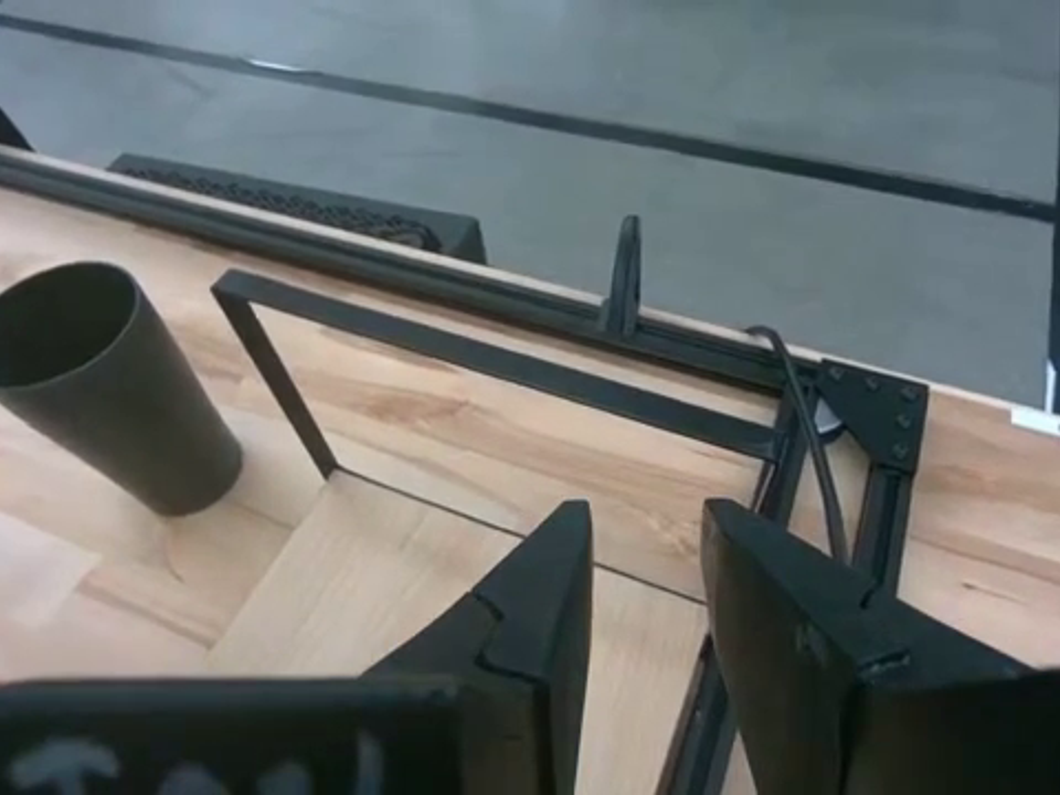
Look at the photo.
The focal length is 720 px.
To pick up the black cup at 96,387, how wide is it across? 75mm.
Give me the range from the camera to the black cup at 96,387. 306mm.
